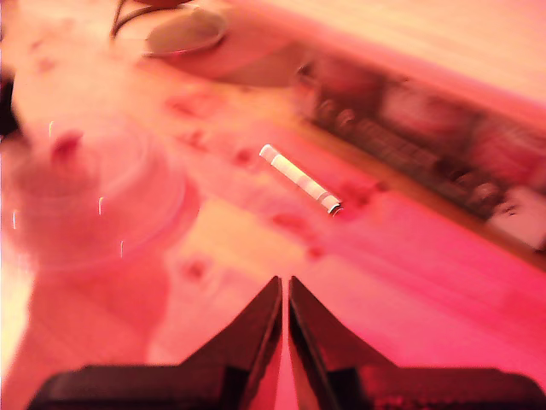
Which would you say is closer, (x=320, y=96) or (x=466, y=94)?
(x=466, y=94)

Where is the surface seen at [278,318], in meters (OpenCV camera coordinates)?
(0.000, 0.031, 0.108)

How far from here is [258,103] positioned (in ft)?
1.714

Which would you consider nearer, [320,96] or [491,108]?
[491,108]

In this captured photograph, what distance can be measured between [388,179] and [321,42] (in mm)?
159

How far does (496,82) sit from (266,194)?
22.4cm

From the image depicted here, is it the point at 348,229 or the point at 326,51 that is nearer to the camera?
the point at 348,229

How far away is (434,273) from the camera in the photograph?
0.341 meters

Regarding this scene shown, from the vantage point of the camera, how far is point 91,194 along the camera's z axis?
0.393 m

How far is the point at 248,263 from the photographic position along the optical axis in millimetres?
345

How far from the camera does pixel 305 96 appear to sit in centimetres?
47.5

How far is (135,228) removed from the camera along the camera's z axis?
37.1 centimetres

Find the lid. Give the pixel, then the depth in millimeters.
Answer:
[95, 192], 395 millimeters

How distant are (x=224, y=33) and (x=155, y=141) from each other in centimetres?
30.2

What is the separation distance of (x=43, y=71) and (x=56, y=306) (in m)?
0.412

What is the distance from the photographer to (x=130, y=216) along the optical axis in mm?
380

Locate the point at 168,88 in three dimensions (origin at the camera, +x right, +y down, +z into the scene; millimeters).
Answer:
(-153, -163, 545)

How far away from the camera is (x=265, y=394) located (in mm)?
93
